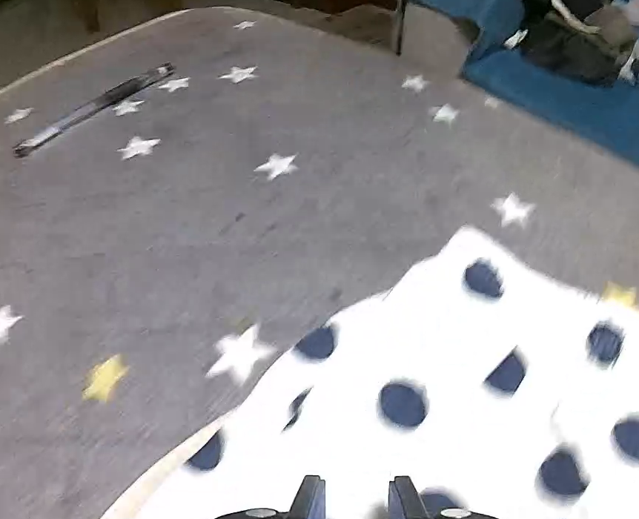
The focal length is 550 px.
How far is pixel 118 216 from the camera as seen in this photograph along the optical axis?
295mm

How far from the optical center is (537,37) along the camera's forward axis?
1184 millimetres

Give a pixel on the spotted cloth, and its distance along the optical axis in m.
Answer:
(502, 362), 0.202 m

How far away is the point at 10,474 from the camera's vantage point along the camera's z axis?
0.18 meters

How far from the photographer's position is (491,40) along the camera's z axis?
45.73 inches

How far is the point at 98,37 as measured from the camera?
242.4 cm

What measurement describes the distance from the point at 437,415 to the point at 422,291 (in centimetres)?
4.8

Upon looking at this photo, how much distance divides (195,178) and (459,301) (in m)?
0.18

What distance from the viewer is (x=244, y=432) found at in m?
0.19

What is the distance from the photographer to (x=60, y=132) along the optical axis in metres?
0.37

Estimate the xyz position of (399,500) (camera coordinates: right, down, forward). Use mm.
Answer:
(17, 52, 112)

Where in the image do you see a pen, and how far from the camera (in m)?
(94, 107), 0.387 m

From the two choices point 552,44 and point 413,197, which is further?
point 552,44

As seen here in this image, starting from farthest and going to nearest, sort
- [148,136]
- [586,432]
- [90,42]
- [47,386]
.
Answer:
1. [90,42]
2. [148,136]
3. [47,386]
4. [586,432]

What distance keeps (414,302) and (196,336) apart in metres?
0.09

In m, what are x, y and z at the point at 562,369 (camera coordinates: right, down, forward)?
(0.094, 0.040, 0.196)

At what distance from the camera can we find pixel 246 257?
268mm

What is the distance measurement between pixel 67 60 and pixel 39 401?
0.39 meters

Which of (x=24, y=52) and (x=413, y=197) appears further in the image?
(x=24, y=52)
